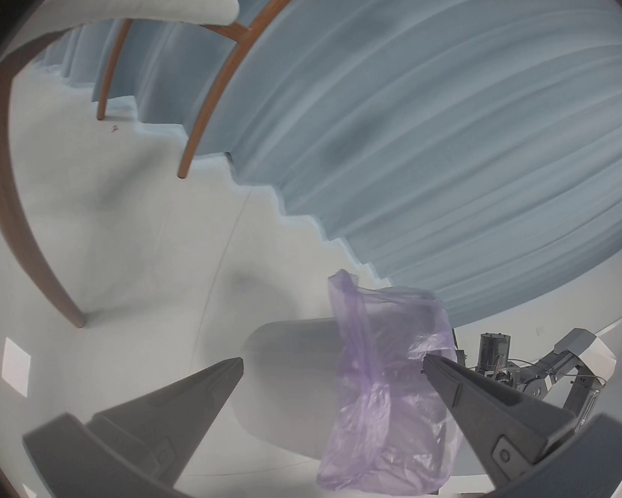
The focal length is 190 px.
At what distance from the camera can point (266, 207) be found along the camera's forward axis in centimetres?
66.1

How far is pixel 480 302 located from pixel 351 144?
1545 millimetres

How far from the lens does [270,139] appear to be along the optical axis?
0.478 meters

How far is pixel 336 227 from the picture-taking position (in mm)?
762

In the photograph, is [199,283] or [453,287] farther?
[453,287]

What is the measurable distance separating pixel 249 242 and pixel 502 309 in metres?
2.106

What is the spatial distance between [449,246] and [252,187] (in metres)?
0.866

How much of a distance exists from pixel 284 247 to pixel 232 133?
0.392 metres

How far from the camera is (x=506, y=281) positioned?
3.001 ft

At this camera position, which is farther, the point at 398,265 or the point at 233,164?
the point at 398,265

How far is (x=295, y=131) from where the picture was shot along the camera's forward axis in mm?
469

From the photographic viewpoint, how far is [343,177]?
0.560 metres

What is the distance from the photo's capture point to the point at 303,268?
65.7cm

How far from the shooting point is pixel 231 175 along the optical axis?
60.4cm

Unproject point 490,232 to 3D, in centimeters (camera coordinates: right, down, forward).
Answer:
(79.1, -9.1, 65.0)

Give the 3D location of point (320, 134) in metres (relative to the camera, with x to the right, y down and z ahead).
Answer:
(0.024, -0.340, 0.534)

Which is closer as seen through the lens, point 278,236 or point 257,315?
point 257,315

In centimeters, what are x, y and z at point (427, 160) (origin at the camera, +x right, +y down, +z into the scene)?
(36.2, -28.9, 52.5)

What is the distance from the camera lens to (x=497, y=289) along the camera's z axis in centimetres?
100.0

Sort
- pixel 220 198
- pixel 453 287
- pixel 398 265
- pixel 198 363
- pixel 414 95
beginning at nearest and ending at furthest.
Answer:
pixel 198 363, pixel 414 95, pixel 220 198, pixel 398 265, pixel 453 287

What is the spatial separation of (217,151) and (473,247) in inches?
44.87

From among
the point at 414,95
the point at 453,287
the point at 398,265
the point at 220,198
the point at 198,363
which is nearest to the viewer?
the point at 198,363

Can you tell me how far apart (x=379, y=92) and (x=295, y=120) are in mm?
245
